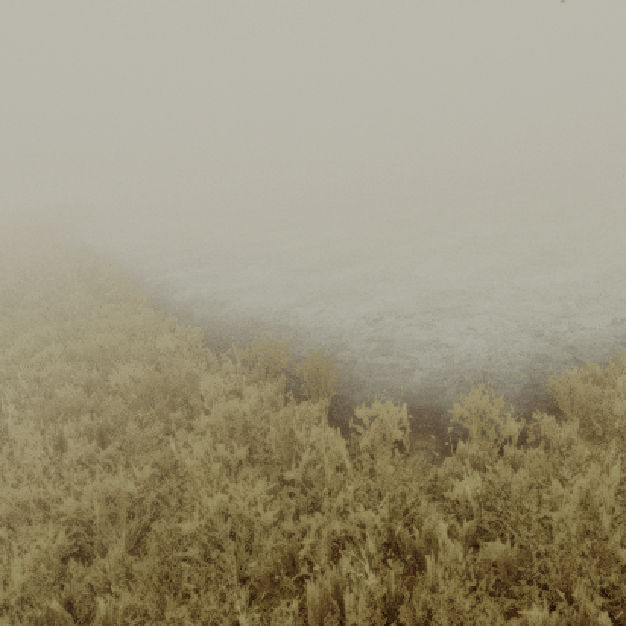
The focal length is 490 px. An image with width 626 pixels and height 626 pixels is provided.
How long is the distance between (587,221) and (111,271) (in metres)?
14.9

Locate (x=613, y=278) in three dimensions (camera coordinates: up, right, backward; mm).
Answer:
(711, 6122, -9383)

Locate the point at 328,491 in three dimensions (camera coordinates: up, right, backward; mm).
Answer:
(-1518, 164, -4522)

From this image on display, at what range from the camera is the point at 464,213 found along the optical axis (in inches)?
798

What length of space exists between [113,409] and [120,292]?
4968 mm

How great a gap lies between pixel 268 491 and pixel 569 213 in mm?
17378

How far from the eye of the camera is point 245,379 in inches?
252

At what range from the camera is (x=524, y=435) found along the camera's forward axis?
498 cm

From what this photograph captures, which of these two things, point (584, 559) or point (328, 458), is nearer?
point (584, 559)

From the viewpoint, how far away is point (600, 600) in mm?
2799

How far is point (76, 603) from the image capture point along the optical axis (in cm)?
386

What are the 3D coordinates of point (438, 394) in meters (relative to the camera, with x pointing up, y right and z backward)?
(-0.96, 1.55, -6.02)

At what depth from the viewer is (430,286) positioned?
1043cm

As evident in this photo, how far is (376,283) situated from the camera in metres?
11.1

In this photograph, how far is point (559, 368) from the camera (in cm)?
618

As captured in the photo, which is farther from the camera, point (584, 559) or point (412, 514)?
point (412, 514)

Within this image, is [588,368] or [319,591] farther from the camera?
[588,368]

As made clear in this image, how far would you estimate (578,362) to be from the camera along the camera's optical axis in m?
6.21

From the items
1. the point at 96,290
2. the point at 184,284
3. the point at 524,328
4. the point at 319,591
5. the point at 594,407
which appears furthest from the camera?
the point at 184,284

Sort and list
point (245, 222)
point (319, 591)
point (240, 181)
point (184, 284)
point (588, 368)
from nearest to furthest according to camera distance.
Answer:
point (319, 591) → point (588, 368) → point (184, 284) → point (245, 222) → point (240, 181)

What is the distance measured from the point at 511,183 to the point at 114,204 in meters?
33.9

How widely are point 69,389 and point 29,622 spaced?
10.8 feet
